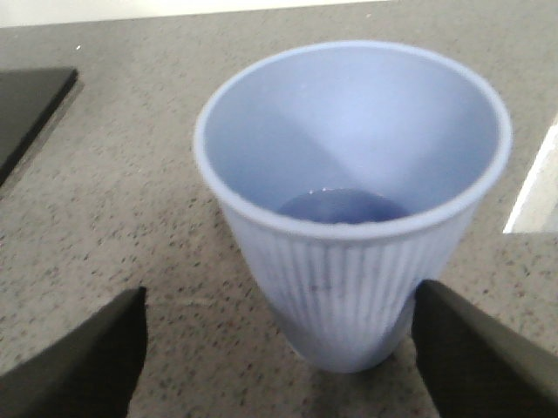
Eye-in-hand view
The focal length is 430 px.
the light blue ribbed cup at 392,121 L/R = right
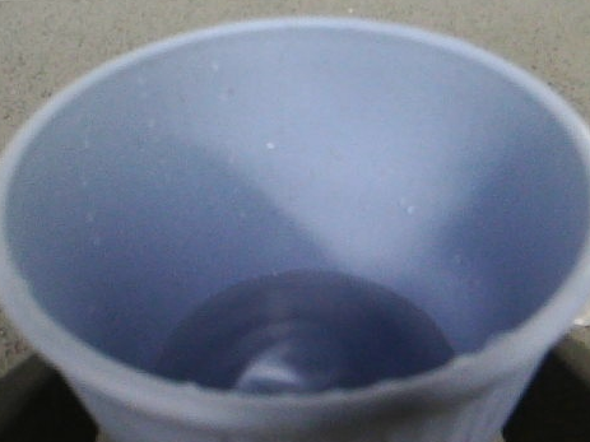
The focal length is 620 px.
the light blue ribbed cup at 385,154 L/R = right
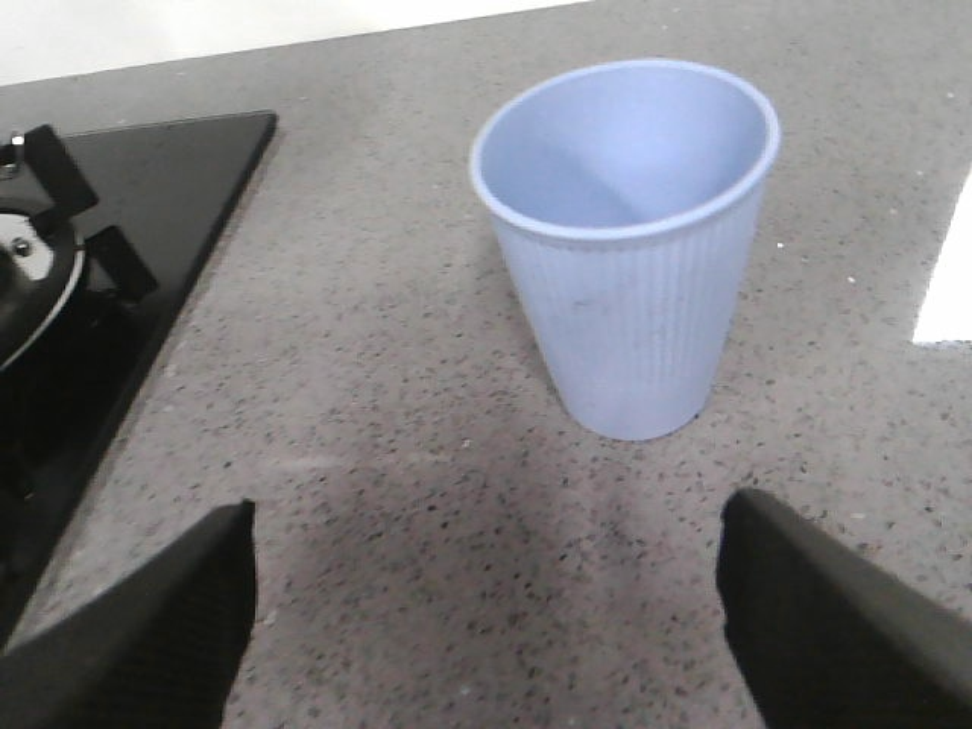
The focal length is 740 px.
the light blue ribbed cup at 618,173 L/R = right
